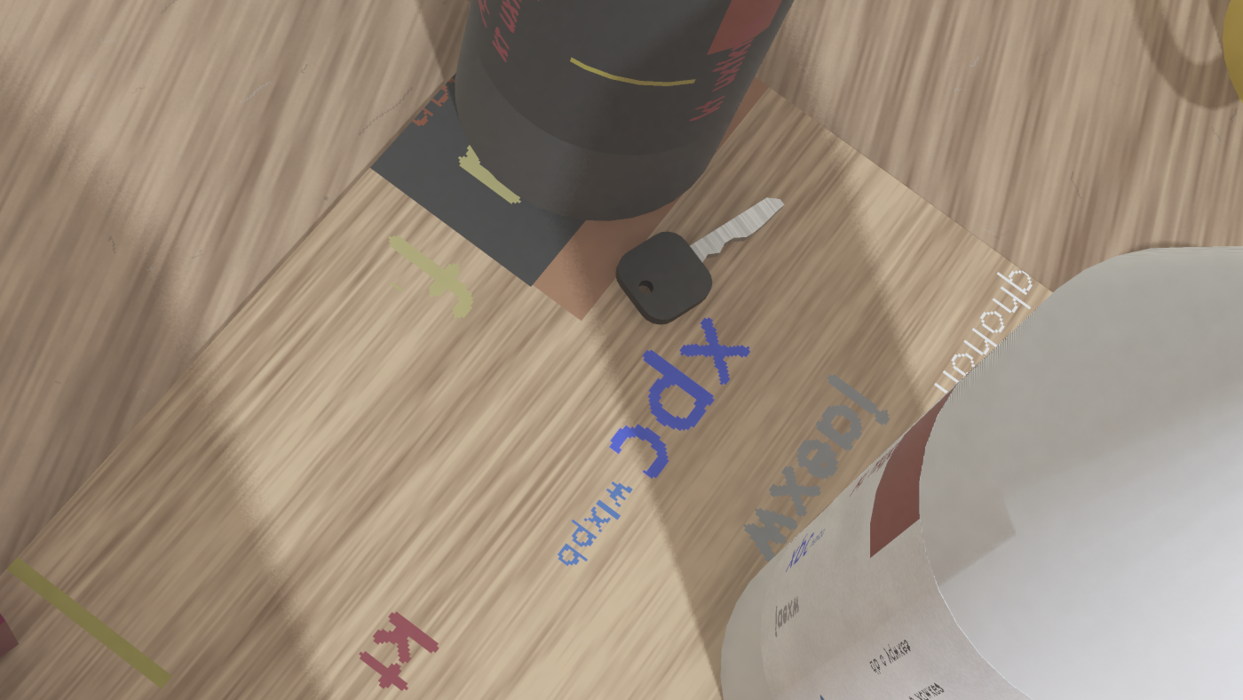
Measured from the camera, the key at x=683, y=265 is 49.5 cm away.
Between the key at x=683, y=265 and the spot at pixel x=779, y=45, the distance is 8.0 cm.
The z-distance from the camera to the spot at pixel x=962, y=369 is 50.4 cm.
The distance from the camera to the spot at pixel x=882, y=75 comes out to 53.5 cm.
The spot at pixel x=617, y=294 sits 49.3 cm from the camera.
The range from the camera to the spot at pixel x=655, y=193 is 49.1 cm.
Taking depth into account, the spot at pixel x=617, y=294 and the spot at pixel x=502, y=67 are 7.4 cm apart.
